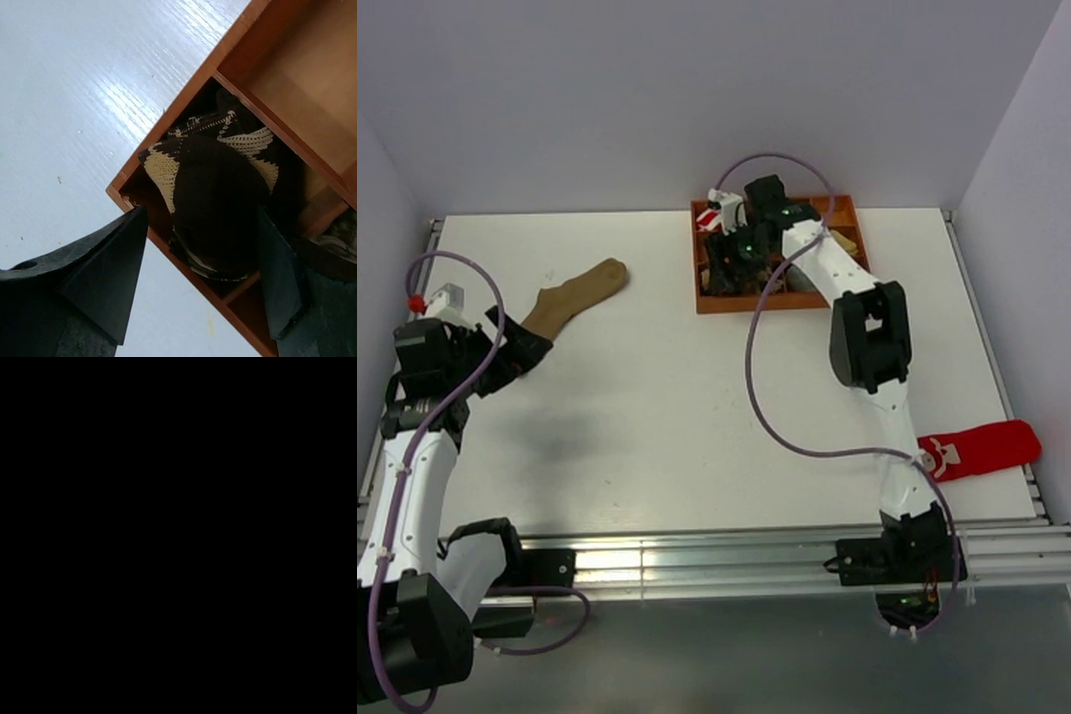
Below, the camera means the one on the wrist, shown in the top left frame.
> In this picture, how far from the camera is the orange wooden box at (186, 100)?
approximately 137 millimetres
> whats the distance to the rolled dark brown argyle sock at (212, 201) from the gripper fingers
approximately 29 millimetres
> Left/right offset of the orange wooden box at (186, 100) with respect to the end effector?
left by 6 millimetres
